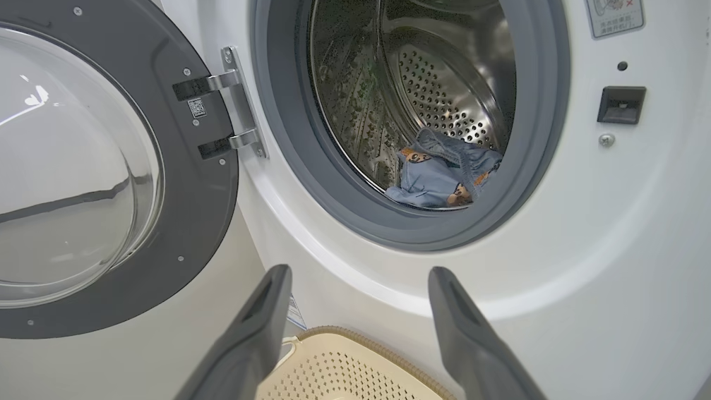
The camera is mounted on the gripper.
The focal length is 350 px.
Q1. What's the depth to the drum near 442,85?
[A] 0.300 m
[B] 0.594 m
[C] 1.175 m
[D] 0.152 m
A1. B

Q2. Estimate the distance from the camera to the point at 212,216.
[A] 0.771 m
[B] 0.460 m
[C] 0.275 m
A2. B

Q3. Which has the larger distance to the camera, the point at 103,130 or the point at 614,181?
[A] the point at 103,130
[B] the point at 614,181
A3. A

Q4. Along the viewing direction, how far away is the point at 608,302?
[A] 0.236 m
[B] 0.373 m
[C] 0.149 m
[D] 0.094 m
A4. A

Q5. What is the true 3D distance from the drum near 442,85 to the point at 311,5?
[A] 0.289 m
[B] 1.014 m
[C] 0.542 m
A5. A

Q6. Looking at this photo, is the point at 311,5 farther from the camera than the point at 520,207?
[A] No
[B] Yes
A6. B

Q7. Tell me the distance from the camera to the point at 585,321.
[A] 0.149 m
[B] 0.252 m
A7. B

